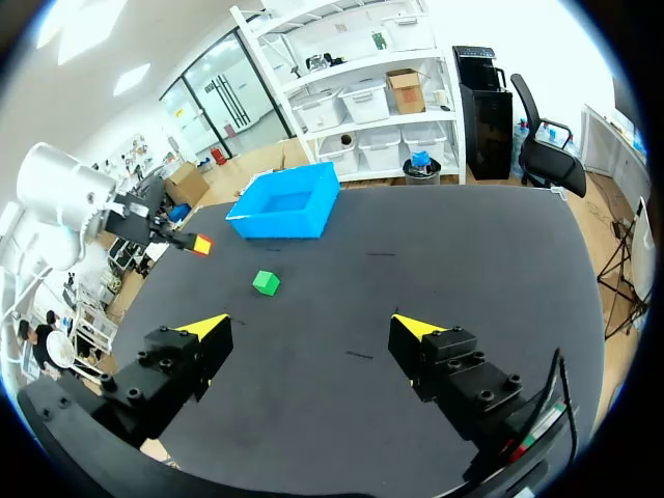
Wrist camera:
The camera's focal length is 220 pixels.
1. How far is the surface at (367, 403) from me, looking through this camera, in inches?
7.9in.
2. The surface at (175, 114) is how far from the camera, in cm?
340.6cm.
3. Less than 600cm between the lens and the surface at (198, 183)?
Yes.
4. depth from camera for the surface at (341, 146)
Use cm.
156.9cm.
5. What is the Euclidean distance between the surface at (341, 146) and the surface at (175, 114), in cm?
429.9cm.
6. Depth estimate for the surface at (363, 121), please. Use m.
1.212m.
